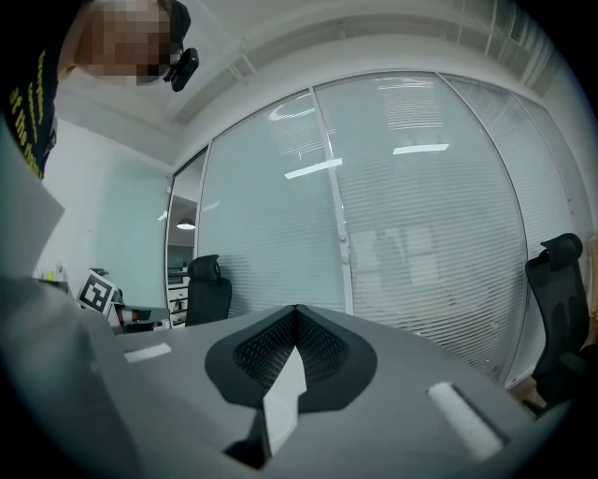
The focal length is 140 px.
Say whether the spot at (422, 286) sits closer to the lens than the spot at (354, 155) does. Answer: Yes
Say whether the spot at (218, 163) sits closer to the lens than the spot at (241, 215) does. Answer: No
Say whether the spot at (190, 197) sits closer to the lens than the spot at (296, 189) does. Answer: No
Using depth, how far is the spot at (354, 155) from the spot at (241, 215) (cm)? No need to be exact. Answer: It comes to 73 centimetres.
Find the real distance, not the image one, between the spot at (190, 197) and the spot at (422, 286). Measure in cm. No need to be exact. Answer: About 263 centimetres, straight-line.
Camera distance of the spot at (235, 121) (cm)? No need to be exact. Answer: About 106 centimetres from the camera.
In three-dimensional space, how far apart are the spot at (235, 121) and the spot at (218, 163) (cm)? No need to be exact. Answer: roughly 48 centimetres
